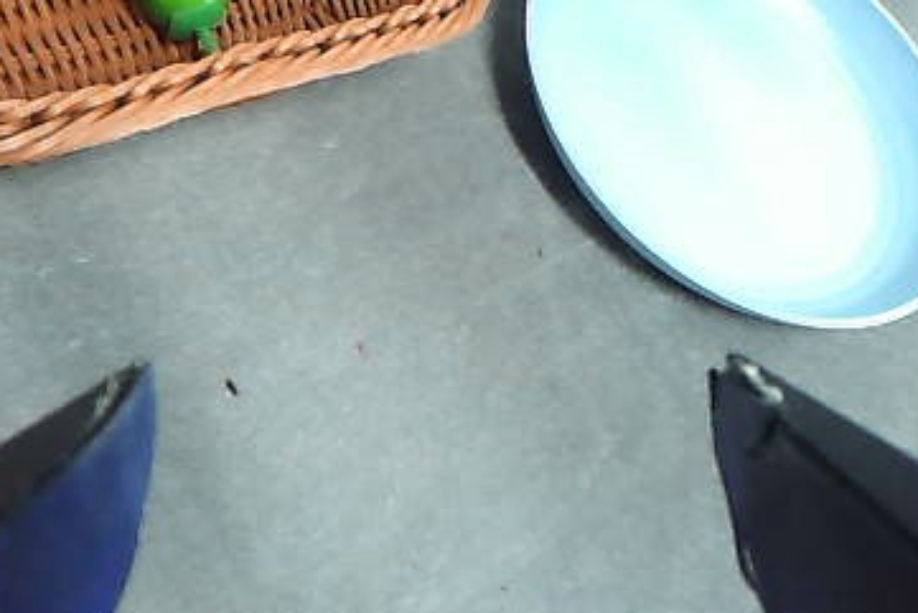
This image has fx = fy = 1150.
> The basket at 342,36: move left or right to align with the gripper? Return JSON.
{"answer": "right"}
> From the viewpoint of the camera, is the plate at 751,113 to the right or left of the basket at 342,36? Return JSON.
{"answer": "right"}
